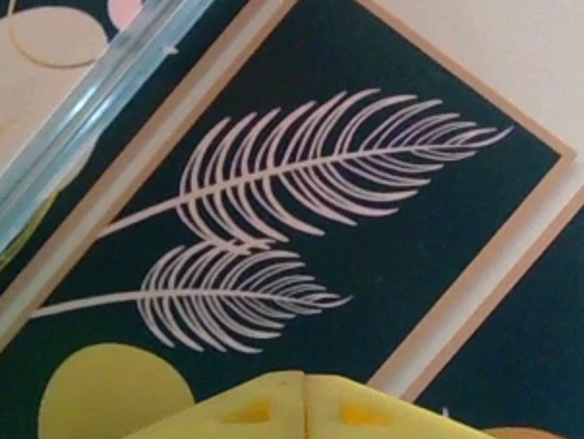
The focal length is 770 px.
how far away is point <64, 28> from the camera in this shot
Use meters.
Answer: 0.731 meters
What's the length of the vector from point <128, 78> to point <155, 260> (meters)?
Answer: 0.198 meters
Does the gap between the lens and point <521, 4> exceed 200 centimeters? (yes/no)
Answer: no
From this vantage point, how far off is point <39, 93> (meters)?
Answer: 0.776 meters
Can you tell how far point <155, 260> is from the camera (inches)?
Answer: 31.8 inches
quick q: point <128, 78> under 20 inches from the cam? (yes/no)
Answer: no
